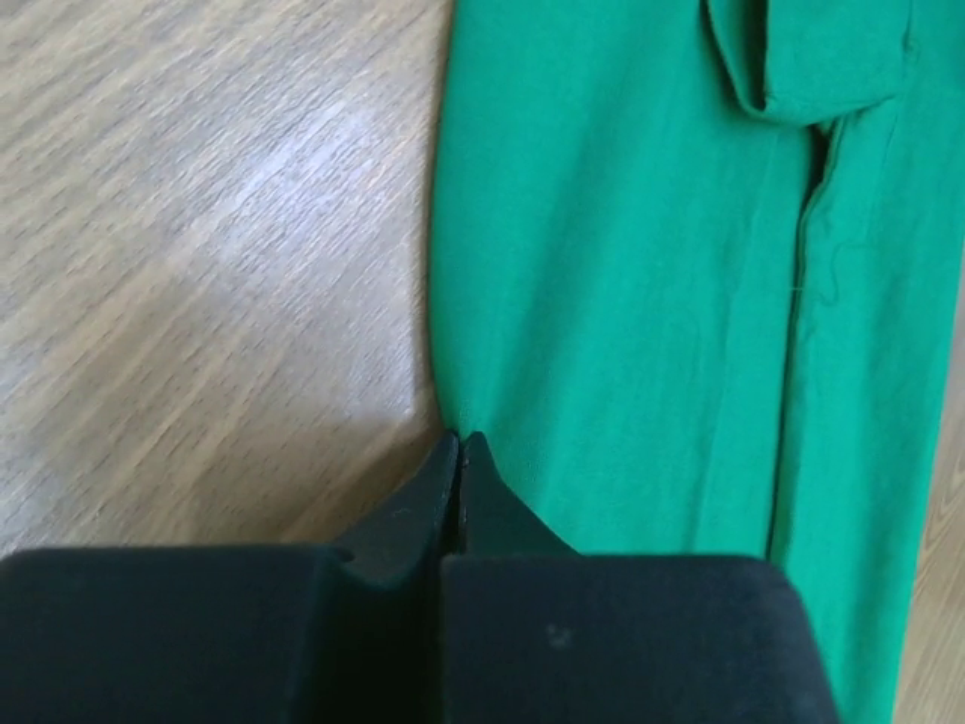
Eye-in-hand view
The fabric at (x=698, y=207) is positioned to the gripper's right.
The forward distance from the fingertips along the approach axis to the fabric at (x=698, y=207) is 8.0 cm.
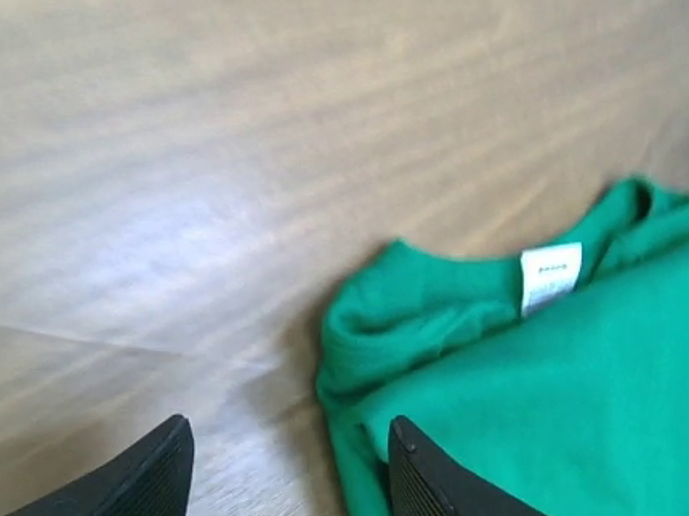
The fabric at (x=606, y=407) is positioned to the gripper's right.
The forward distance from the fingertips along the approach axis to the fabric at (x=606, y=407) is 7.8 cm.
